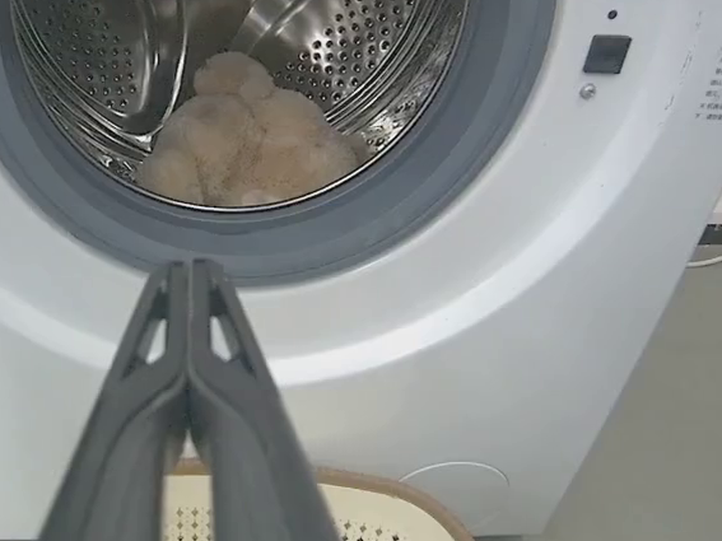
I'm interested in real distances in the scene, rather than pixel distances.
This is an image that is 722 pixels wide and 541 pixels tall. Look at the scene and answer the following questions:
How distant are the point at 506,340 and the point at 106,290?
289 millimetres

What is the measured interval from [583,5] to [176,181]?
351 mm

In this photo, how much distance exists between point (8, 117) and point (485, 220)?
31.4 centimetres

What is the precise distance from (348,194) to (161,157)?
20.6 centimetres

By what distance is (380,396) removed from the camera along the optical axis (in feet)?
1.63

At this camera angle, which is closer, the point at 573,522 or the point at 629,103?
the point at 629,103

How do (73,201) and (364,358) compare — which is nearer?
(73,201)

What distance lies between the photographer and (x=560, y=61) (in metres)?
0.39

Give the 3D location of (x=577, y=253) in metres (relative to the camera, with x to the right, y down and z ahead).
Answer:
(0.137, -0.011, 0.451)

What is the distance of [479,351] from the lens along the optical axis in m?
0.49

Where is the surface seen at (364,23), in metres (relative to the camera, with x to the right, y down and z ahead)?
(0.003, -0.271, 0.695)

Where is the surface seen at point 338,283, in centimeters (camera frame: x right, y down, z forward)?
(-1.8, 1.0, 45.4)

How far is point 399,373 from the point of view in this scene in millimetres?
486

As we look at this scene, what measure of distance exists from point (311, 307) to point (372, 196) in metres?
0.09

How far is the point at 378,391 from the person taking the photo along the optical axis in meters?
0.49

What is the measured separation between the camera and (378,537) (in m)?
0.53

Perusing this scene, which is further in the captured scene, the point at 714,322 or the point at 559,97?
the point at 714,322

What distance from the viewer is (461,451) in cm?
55.4

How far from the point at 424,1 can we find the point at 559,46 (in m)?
0.34

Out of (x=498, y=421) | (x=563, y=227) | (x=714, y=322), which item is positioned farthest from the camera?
(x=714, y=322)

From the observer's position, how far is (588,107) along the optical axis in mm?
413

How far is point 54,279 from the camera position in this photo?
1.316 ft

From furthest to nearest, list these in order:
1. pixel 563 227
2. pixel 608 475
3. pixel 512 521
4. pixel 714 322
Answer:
1. pixel 714 322
2. pixel 608 475
3. pixel 512 521
4. pixel 563 227
